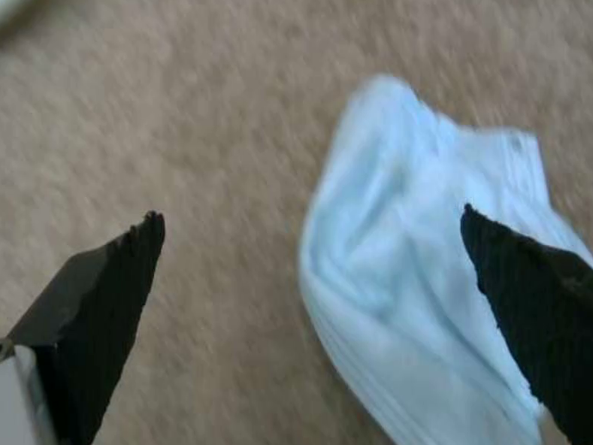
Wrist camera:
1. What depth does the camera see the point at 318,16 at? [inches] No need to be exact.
approx. 8in
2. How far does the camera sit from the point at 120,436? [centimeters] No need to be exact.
approx. 13cm
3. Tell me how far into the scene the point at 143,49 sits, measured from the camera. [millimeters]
approx. 194mm
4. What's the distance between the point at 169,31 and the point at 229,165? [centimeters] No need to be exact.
approx. 8cm
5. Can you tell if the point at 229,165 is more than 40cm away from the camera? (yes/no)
no
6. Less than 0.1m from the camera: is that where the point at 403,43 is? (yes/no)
no
